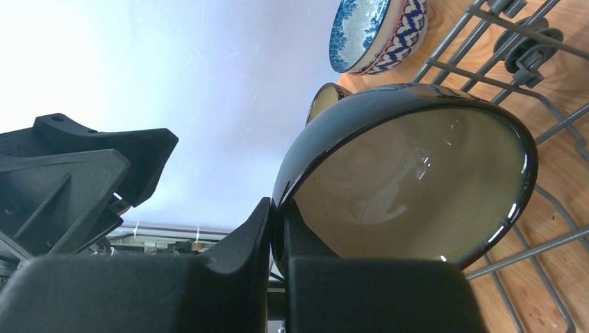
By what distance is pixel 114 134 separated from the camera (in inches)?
8.54

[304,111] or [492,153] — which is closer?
[492,153]

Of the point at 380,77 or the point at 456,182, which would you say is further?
the point at 380,77

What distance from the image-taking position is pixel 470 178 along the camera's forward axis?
161 millimetres

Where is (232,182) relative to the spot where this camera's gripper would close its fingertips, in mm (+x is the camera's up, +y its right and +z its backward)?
(-26, -142, -594)

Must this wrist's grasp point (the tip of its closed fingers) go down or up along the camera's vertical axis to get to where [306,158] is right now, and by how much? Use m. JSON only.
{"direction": "up", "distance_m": 0.022}

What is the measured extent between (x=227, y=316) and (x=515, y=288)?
21.6cm

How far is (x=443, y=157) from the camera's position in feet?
0.537

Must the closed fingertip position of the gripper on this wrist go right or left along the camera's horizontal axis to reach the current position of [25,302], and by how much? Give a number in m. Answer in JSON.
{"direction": "left", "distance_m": 0.021}

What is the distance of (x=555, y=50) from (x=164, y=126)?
0.606 m

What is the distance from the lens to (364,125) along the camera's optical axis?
0.102m

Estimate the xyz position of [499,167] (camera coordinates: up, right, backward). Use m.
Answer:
(-0.001, 0.102, -0.145)

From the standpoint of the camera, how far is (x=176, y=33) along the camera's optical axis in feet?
1.626

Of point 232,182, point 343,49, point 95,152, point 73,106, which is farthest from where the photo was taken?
point 232,182

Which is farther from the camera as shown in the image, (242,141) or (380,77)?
(242,141)

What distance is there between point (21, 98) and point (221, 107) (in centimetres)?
35.6

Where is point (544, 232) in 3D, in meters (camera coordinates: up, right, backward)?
(-0.041, 0.154, -0.179)

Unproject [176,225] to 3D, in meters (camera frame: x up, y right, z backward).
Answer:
(-0.168, -0.318, -0.824)

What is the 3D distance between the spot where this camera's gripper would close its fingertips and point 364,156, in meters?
0.059

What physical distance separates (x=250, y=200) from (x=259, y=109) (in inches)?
10.98

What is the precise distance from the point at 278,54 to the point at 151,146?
1.256 feet

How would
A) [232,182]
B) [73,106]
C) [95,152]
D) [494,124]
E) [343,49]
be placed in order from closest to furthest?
[494,124], [95,152], [343,49], [73,106], [232,182]

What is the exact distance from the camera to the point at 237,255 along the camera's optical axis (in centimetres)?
7.6

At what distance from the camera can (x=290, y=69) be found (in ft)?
1.843

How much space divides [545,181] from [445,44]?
0.356 ft

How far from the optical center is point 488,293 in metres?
0.207

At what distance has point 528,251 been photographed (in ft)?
0.602
